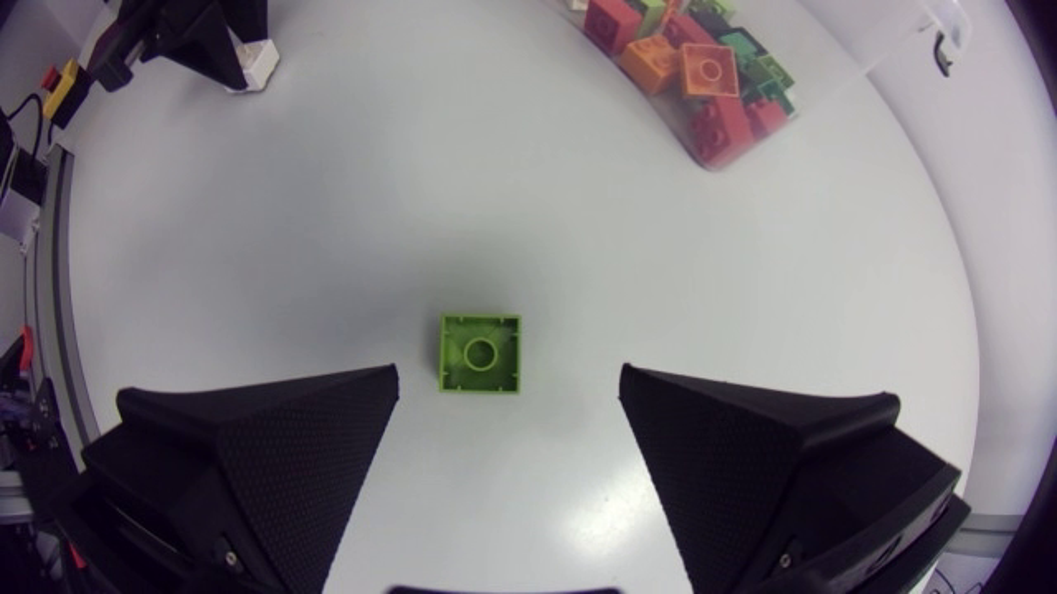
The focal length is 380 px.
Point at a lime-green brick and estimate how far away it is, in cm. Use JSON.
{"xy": [481, 357], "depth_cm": 15.1}
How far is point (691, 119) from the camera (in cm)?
18.1
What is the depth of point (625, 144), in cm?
19.6
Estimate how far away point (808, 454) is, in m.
0.036
